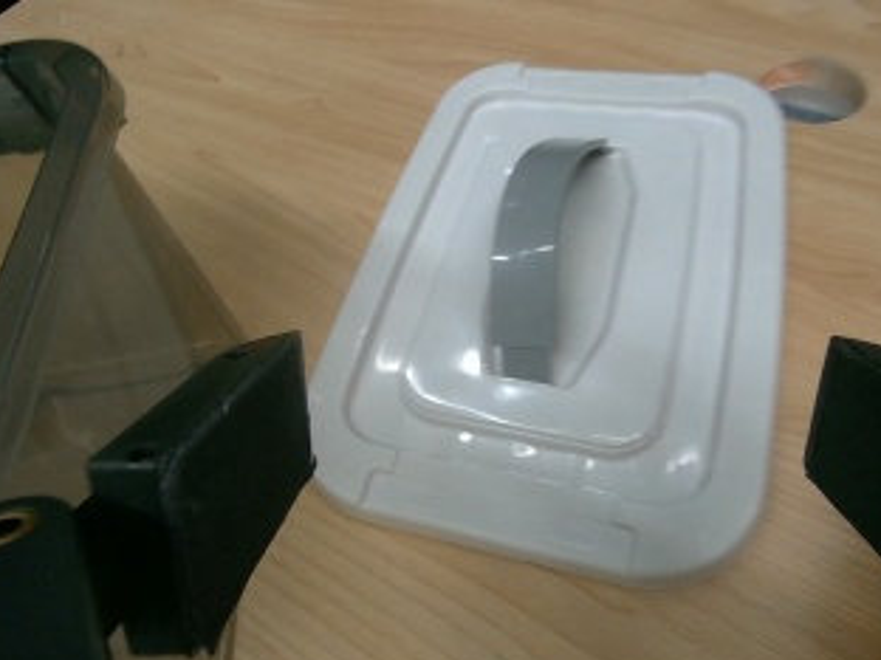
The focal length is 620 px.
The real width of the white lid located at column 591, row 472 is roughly 0.169 m.
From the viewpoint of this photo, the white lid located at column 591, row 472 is 0.208 m away.
